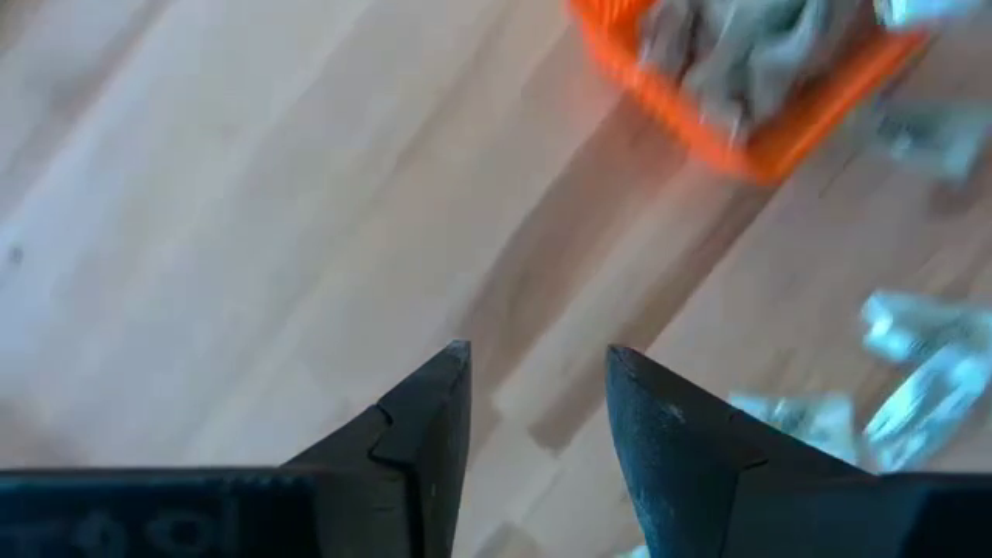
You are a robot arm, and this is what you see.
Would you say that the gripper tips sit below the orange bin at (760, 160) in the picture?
Yes.
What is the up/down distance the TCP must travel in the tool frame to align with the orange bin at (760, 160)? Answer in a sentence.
Aligning the fingers with the orange bin at (760, 160), as seen in the wrist camera, takes a vertical move of 3.2 cm up.
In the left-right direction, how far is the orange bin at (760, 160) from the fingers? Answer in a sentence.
The lateral move that lines the hand up with the orange bin at (760, 160) is 9.9 cm right.
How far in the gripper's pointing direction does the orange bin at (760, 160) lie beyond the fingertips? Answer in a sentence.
The orange bin at (760, 160) lies ahead of the gripper tips, along the gripper axis, by 11.9 cm.
